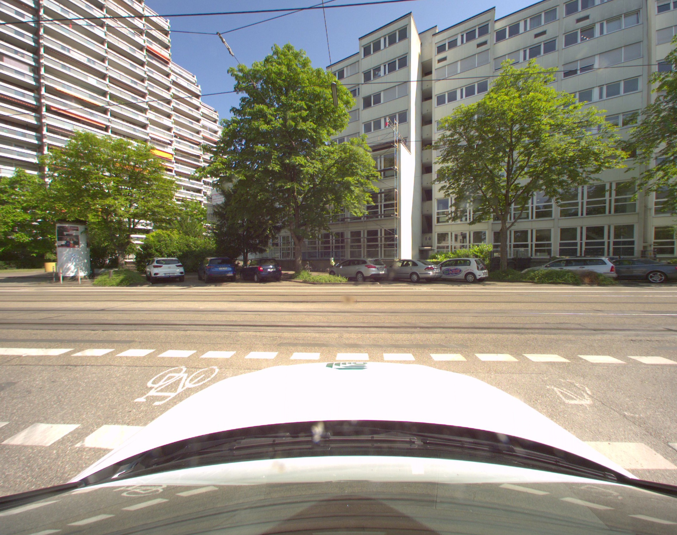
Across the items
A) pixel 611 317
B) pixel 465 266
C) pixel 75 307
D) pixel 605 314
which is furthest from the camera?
pixel 465 266

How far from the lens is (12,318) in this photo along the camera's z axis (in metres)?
6.51

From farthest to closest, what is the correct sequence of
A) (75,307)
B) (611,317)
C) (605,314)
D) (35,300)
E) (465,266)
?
(465,266), (35,300), (75,307), (605,314), (611,317)

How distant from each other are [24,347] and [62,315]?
3.20 m

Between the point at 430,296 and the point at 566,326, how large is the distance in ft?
14.3

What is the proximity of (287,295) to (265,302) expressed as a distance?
168cm

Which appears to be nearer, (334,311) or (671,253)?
(334,311)

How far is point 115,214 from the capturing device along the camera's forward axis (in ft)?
57.2

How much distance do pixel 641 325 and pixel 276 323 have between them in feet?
25.5

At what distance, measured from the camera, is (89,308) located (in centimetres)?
769

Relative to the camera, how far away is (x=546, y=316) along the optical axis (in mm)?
6212

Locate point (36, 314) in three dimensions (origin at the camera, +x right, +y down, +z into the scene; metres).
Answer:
(-8.57, 1.33, 7.08)

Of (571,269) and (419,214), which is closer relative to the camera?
(571,269)

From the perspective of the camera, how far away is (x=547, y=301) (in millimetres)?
8205

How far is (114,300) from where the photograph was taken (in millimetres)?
9348

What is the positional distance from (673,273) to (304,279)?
20491mm

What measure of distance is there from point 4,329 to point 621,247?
3595cm

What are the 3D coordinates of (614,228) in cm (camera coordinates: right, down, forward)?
(2387, -327, 2231)

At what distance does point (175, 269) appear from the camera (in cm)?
1598

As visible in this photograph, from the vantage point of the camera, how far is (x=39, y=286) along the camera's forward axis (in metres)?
15.2

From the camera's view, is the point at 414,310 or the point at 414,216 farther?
the point at 414,216

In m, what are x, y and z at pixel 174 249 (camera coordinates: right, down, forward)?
(-15.05, -1.43, 22.53)

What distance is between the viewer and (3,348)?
4446 millimetres
